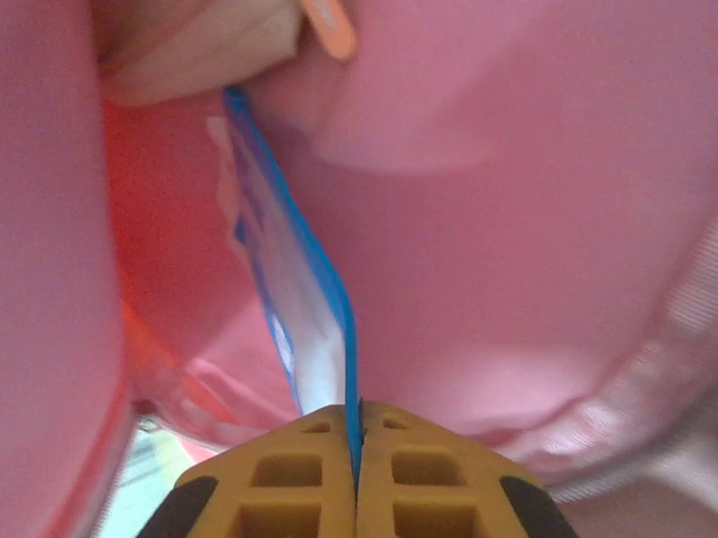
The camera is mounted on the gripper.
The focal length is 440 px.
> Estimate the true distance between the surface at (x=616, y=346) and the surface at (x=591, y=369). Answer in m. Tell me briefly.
Measured in 3D, the distance from the surface at (x=616, y=346) to the surface at (x=591, y=369) is 0.011 metres.
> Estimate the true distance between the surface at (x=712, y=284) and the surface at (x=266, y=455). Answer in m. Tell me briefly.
Measured in 3D, the distance from the surface at (x=712, y=284) to the surface at (x=266, y=455) is 0.113 metres.
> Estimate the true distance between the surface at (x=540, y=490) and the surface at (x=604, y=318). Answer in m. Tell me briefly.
Measured in 3D, the distance from the surface at (x=540, y=490) to the surface at (x=604, y=318) is 0.085 metres.
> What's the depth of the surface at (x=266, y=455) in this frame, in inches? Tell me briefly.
From the lens, the surface at (x=266, y=455) is about 2.8 inches away.
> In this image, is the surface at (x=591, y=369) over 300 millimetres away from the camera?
no
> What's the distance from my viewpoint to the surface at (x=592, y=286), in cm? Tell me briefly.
In camera coordinates, the surface at (x=592, y=286) has a depth of 12.9 centimetres.
